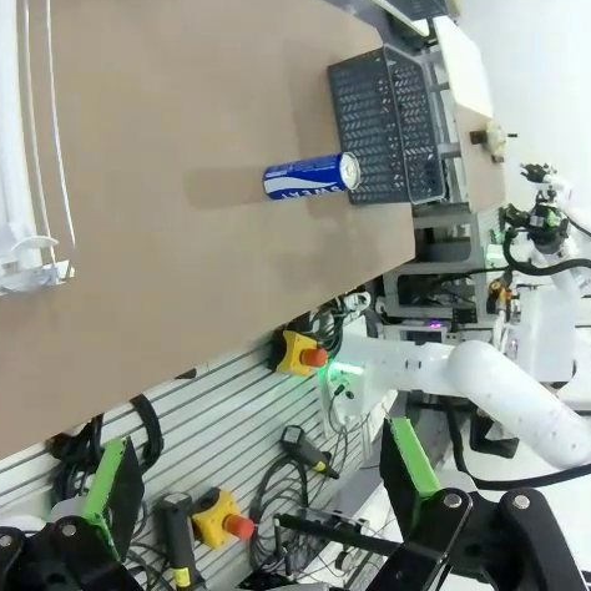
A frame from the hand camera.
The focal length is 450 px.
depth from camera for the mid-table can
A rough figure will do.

59 cm

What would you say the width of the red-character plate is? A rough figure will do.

I can't tell, because I don't see any red-character plate.

